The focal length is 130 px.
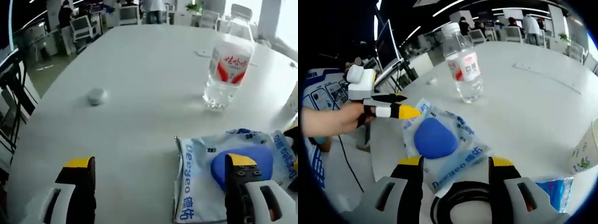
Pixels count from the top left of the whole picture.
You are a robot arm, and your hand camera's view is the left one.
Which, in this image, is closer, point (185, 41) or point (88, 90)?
point (88, 90)

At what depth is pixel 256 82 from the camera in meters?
0.265

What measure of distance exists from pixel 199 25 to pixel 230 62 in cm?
320.7

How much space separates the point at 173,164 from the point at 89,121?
0.146 metres

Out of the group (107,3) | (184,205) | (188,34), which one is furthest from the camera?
(107,3)

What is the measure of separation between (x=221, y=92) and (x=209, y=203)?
15.8cm

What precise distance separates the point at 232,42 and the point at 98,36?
3.340 metres

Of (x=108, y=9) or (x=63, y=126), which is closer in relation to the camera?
(x=63, y=126)

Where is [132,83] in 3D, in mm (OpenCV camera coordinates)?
(-35, -59, 259)

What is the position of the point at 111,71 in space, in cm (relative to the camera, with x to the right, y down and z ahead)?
(-9.8, -10.2, 30.0)

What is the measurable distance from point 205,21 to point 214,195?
133.47 inches

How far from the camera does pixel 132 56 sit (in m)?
0.356

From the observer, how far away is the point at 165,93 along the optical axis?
9.30 inches

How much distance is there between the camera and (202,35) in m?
0.570

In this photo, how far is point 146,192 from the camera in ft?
0.408

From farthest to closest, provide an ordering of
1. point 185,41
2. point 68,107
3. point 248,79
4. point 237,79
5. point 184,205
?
point 185,41
point 248,79
point 68,107
point 237,79
point 184,205

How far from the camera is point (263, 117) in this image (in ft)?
0.599

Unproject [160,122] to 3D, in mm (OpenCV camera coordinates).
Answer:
(18, 17, 190)

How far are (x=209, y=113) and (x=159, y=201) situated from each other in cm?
15.8

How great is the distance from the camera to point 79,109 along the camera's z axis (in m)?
0.213

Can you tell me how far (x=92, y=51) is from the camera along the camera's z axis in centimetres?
42.1

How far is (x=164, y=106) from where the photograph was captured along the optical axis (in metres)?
0.214
